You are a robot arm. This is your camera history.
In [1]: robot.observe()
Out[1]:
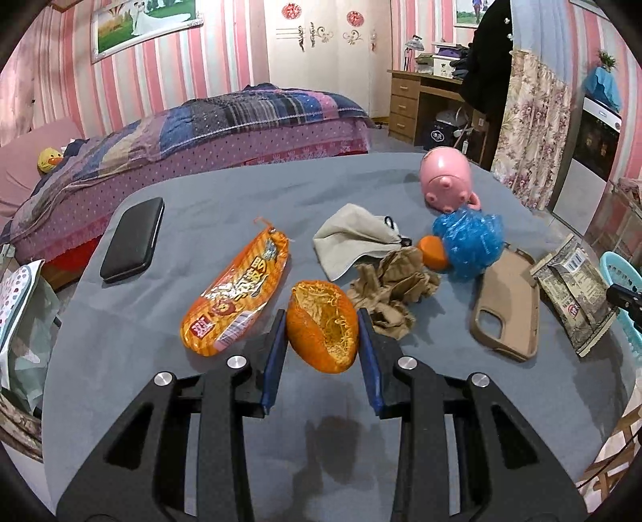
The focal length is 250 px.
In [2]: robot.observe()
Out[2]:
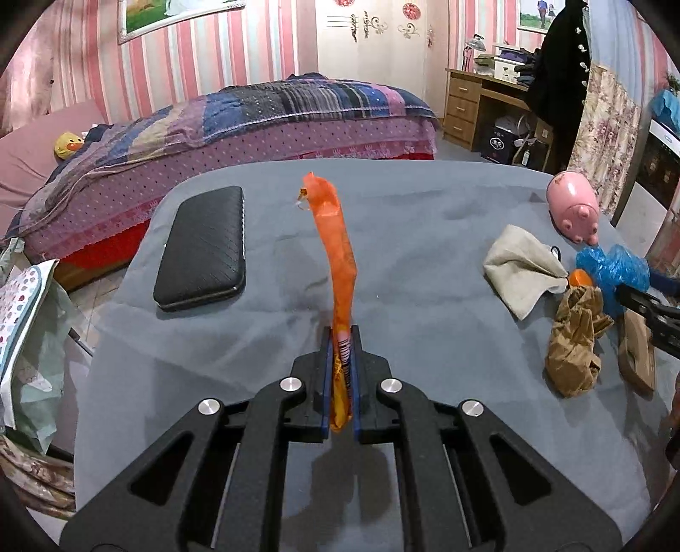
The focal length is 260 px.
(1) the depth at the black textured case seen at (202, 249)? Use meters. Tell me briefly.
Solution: I'd say 0.203 m.
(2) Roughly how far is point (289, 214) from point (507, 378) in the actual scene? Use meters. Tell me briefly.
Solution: Somewhere around 0.234 m.
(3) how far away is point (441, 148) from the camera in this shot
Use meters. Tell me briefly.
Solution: Roughly 1.949 m.
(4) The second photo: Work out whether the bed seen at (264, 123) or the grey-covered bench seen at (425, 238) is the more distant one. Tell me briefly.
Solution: My answer is the bed.
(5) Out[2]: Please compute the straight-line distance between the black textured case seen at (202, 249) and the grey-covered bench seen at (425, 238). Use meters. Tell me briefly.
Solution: roughly 0.195 m
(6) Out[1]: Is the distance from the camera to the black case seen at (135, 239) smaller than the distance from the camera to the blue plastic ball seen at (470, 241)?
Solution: no
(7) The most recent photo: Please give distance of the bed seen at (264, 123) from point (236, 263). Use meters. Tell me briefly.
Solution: Best guess: 0.840 m.
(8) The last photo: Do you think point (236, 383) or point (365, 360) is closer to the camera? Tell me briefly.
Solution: It looks like point (365, 360) is nearer.
